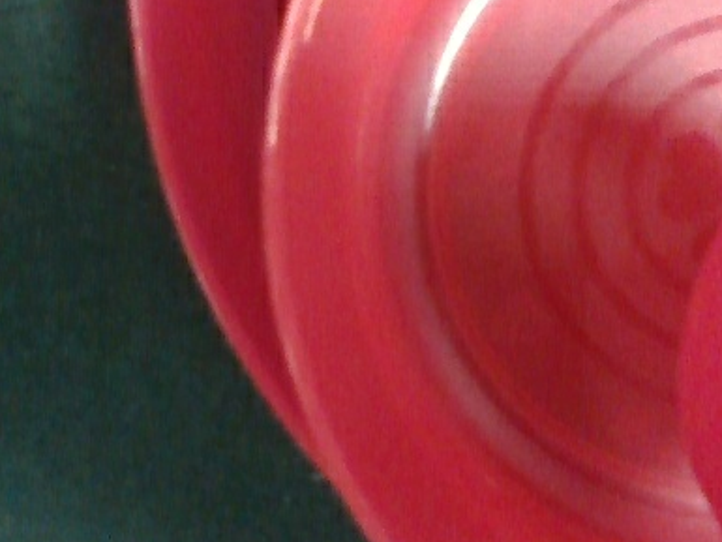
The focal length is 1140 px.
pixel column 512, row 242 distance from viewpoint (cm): 15.2
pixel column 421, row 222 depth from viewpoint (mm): 150
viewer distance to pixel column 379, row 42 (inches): 5.3
